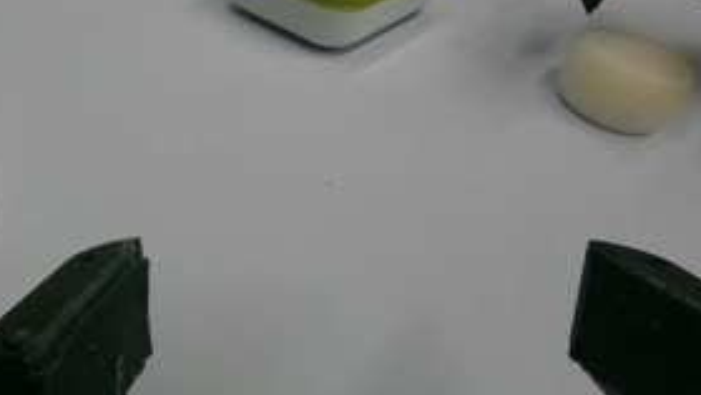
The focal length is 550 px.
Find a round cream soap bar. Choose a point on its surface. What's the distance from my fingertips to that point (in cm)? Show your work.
Where the fingertips would meet: at (363, 265), depth ≈ 11.2 cm
Round cream soap bar: at (626, 81), depth ≈ 28.6 cm
Forward = object depth - fingertip depth = 28.6 - 11.2 = 17.4 cm
Right of the fingertips ≈ 15.6 cm
Down from the fingertips ≈ -8.7 cm
Straight-line distance = sqrt(forward^2 + right^2 + down^2) = sqrt(17.4^2 + 15.6^2 + (-8.7)^2) = 24.9 cm
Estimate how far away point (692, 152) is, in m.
0.306
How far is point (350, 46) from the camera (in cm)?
33.1
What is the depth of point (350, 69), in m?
0.310
